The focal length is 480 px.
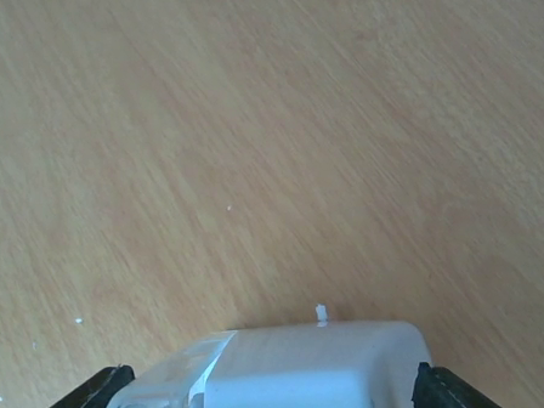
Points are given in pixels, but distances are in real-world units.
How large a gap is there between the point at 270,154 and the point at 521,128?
151 mm

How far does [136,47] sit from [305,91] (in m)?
0.126

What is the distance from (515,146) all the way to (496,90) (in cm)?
3.9

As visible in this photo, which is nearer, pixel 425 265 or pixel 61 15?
pixel 425 265

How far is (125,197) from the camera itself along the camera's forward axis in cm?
30.2

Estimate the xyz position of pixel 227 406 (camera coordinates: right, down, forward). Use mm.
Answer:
(-6, 29, 68)

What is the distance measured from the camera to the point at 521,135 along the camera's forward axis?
0.283m

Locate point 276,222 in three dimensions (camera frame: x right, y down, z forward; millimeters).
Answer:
(3, 11, 284)

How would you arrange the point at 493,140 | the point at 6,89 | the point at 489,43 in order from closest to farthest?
the point at 493,140 < the point at 489,43 < the point at 6,89

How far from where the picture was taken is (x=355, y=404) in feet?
0.217

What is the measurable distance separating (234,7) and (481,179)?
20.3cm

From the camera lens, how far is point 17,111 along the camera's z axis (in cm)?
33.5

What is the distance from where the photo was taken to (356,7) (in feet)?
1.078

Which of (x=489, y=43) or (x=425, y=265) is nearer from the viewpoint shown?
(x=425, y=265)

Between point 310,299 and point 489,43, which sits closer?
point 310,299

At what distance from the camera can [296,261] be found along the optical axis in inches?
10.81

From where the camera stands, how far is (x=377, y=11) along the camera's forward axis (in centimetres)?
32.5

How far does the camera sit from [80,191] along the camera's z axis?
30.8cm

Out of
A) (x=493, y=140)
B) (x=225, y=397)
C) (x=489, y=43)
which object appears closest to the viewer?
(x=225, y=397)

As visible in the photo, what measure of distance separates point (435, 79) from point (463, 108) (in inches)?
1.03

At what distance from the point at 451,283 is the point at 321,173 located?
0.320 ft

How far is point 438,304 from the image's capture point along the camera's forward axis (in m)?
0.257

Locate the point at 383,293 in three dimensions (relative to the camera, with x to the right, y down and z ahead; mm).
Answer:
(61, 49, 262)
